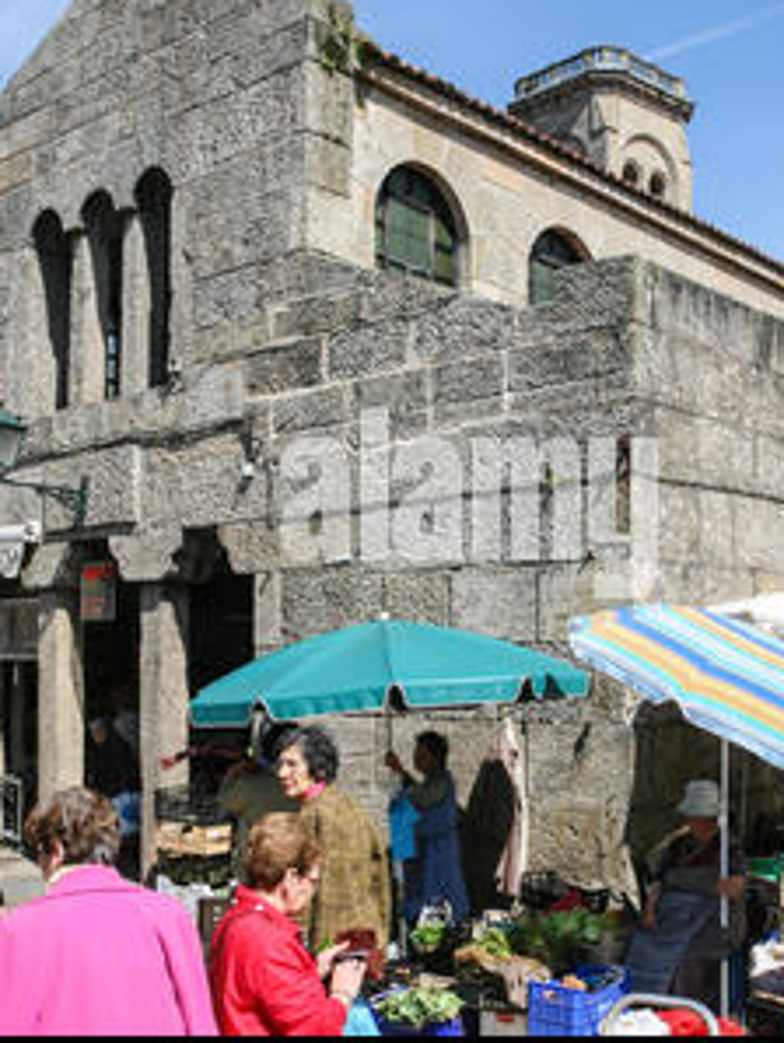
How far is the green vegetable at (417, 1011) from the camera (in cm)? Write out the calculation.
Opposite edges: (372, 1007), (463, 1007)
Physical size ≈ 35.8 cm
Size in pixels = 463 - 372 = 91 px
Focal length ≈ 1170 px
Distance from the camera = focal length * physical size / size in pixels = 1170 * 35.8 / 91 = 460.3 cm
